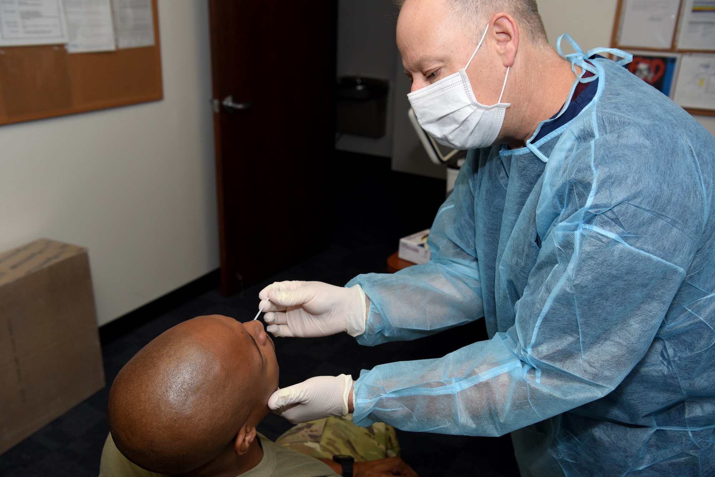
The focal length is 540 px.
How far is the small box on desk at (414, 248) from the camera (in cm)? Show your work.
Endpoints: (421, 230), (421, 264)
Physical span ~ 10.6 cm
Apparent span = 264 - 230 = 34 px
Depth = focal length * physical span / apparent span = 540 * 10.6 / 34 = 168.4 cm
